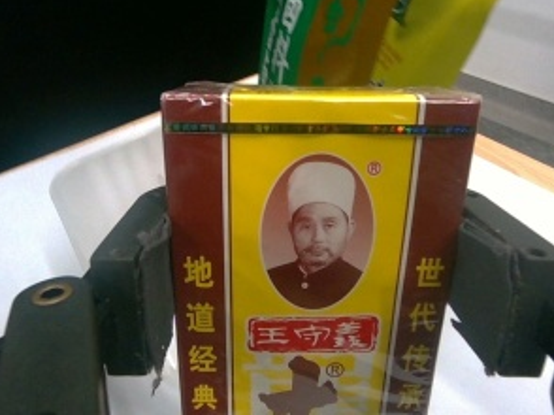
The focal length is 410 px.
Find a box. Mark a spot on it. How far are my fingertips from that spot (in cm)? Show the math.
Where the fingertips would meet: at (302, 212), depth ≈ 11.2 cm
Box: at (317, 174), depth ≈ 7.5 cm
Forward = object depth - fingertip depth = 7.5 - 11.2 = -3.7 cm
Right of the fingertips ≈ 0.0 cm
Down from the fingertips ≈ -0.9 cm
Straight-line distance = √(forward² + right² + down²) = √((-3.7)² + 0.0² + (-0.9)²) = 3.8 cm
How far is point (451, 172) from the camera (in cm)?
7.5
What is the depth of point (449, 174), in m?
0.075
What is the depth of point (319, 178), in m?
0.075
